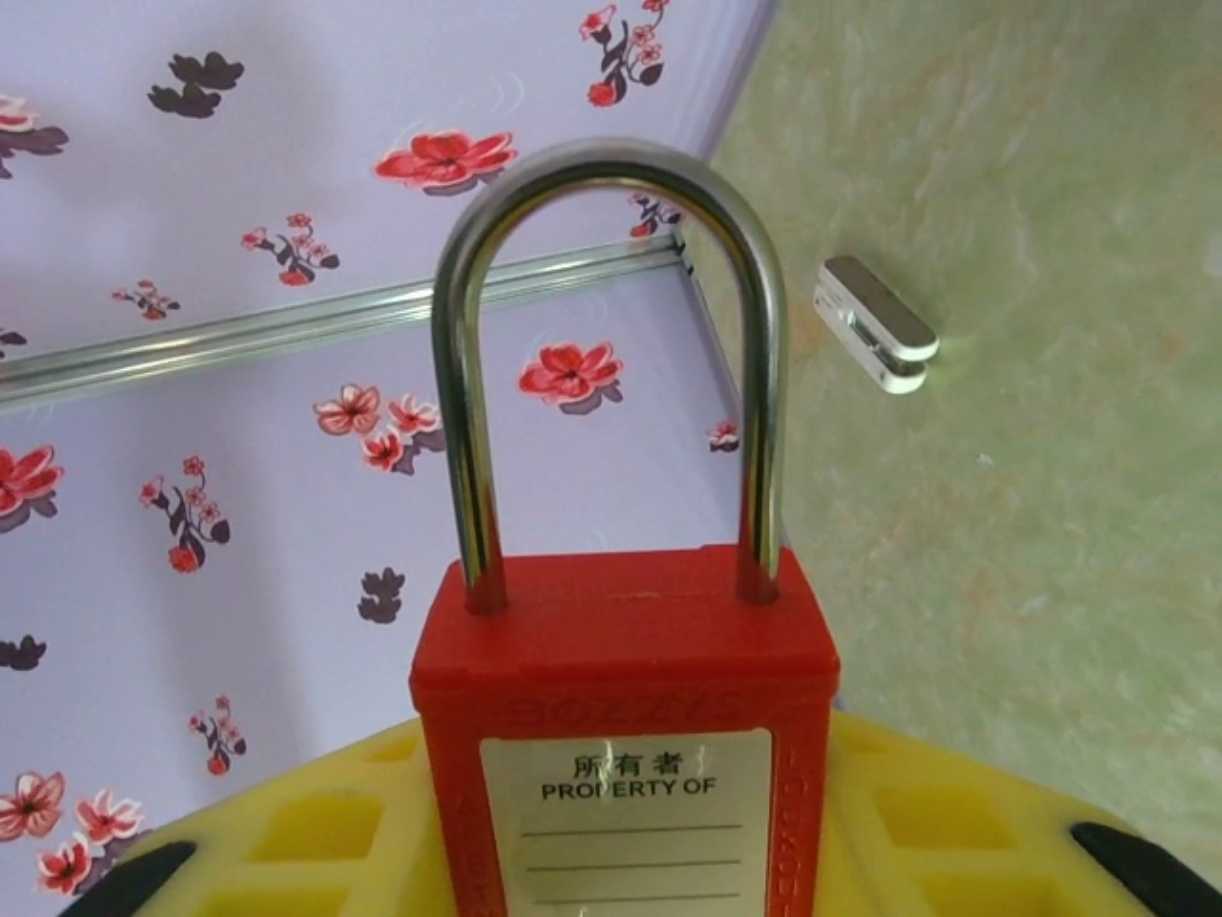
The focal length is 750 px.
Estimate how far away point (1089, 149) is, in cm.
32.4
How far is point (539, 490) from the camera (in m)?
0.807
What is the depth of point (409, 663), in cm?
74.5
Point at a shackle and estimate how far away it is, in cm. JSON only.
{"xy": [545, 176], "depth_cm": 5.7}
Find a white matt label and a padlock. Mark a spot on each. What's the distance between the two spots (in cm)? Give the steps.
White matt label: pixel (642, 826), depth ≈ 7.1 cm
Padlock: pixel (625, 707), depth ≈ 6.6 cm
Offset across the image ≈ 1.3 cm
Depth offset = 7.1 − 6.6 = 0.5 cm
Distance = √(offset across the image² + depth offset²) = √(1.3² + 0.5²) = 1.4 cm
